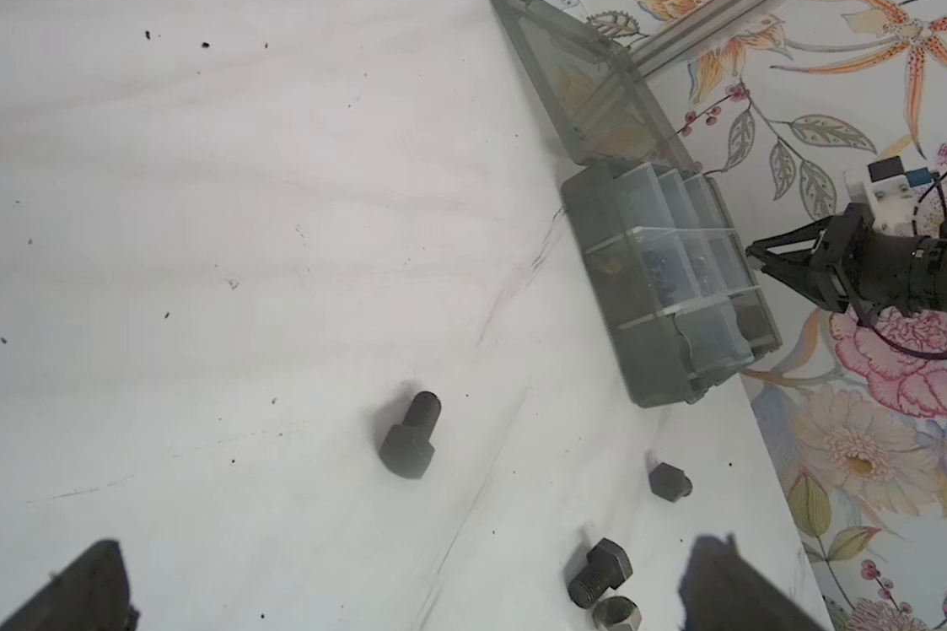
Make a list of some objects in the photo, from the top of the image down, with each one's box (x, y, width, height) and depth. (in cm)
black bolt: [379, 391, 62, 88]; 26.9 cm
black bolt: [648, 463, 44, 39]; 43.5 cm
black bolt: [568, 538, 64, 71]; 34.1 cm

